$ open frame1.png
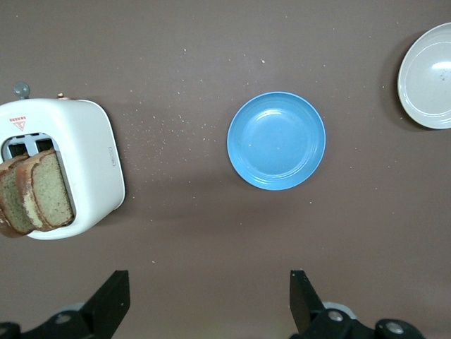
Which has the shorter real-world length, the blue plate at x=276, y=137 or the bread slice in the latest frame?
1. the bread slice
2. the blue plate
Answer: 1. the bread slice
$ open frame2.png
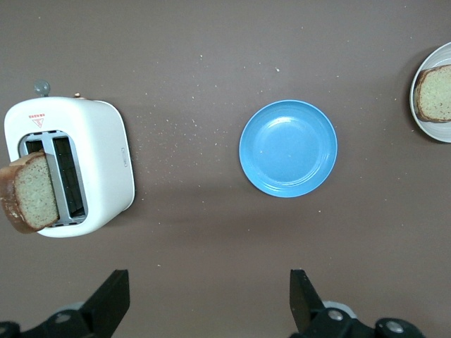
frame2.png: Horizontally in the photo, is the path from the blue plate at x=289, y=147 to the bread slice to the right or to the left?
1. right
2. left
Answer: 2. left
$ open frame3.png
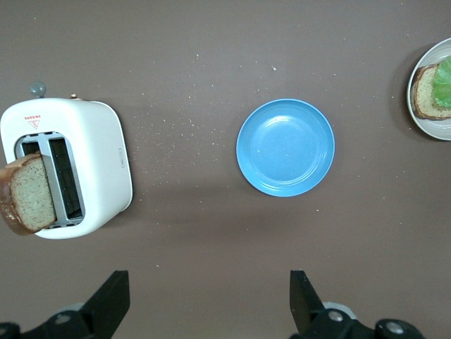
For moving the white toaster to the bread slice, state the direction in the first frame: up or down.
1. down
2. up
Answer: 1. down
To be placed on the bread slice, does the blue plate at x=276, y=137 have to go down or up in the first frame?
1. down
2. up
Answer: 1. down
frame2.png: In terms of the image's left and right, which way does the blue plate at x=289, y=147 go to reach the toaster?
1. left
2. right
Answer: 1. left
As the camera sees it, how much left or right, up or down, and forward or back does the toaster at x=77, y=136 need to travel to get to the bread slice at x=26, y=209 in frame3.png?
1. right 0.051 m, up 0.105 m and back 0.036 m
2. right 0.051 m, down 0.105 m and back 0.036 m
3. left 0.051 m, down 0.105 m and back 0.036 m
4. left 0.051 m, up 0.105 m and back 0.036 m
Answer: 3. left 0.051 m, down 0.105 m and back 0.036 m
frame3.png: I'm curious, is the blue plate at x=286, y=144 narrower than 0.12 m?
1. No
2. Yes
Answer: 1. No
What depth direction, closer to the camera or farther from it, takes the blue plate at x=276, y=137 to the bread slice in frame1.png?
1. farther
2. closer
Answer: 2. closer
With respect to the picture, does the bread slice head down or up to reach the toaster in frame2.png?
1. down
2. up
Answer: 2. up
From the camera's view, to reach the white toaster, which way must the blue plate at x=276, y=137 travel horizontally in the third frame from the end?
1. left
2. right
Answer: 1. left
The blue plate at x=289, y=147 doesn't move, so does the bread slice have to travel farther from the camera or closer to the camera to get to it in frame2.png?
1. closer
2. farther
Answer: 2. farther
